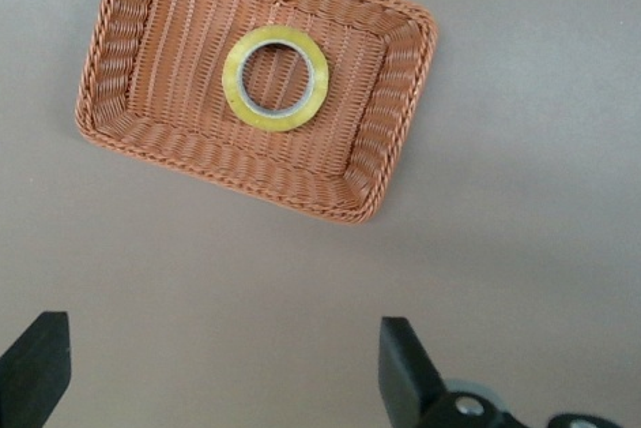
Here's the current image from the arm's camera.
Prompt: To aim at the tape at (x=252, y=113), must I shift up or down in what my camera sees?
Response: Up

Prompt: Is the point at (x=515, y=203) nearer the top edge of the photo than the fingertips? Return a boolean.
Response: True

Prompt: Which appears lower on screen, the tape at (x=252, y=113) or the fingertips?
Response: The fingertips

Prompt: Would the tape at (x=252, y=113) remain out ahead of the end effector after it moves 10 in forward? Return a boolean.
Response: True

